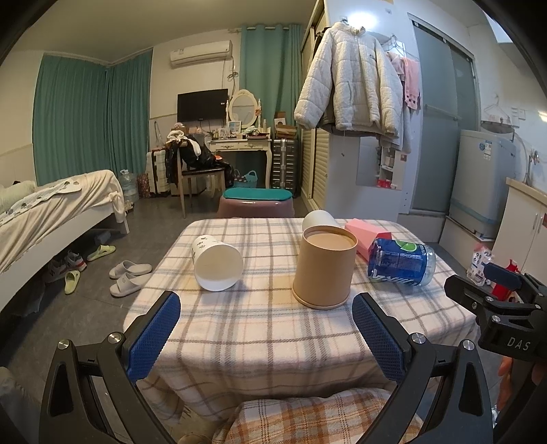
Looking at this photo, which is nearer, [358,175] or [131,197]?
[358,175]

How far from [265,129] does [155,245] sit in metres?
1.91

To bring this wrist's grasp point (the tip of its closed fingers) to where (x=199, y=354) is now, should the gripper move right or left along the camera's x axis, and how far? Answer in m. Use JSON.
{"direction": "left", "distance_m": 0.071}

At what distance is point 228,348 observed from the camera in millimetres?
204

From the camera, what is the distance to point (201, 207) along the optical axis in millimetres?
2215

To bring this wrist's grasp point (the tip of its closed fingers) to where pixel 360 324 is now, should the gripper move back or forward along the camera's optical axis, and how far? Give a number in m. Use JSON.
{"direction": "back", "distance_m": 0.037}

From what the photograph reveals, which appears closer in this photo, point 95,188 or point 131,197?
point 95,188

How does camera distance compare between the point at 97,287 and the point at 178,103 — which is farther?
the point at 178,103

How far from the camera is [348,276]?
0.25 metres

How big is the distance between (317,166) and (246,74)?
5.616ft

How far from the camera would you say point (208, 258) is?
273 mm

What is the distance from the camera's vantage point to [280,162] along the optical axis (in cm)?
233.3

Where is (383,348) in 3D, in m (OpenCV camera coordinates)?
(0.049, 0.048, 0.068)

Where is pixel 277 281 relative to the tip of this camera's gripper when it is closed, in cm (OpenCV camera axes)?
(1.8, 3.8, 18.8)

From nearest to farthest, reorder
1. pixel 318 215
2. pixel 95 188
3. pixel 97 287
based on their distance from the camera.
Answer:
pixel 318 215
pixel 97 287
pixel 95 188

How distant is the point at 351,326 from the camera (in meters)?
0.23

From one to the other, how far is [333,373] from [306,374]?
3.5cm

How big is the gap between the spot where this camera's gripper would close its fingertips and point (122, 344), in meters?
0.09

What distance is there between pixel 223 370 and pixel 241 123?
2.75m

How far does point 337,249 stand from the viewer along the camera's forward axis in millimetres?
240

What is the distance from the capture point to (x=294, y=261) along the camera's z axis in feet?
1.21

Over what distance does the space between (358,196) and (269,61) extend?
2252mm

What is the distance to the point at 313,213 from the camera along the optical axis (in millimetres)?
406

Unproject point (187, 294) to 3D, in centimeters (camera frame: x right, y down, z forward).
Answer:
(-11.4, 8.8, 28.2)

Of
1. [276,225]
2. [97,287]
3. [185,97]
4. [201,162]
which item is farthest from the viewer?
[185,97]

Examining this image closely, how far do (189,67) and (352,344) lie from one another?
338.6 cm

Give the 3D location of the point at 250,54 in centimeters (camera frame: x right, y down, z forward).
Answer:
(-20.6, -242.0, 205.7)
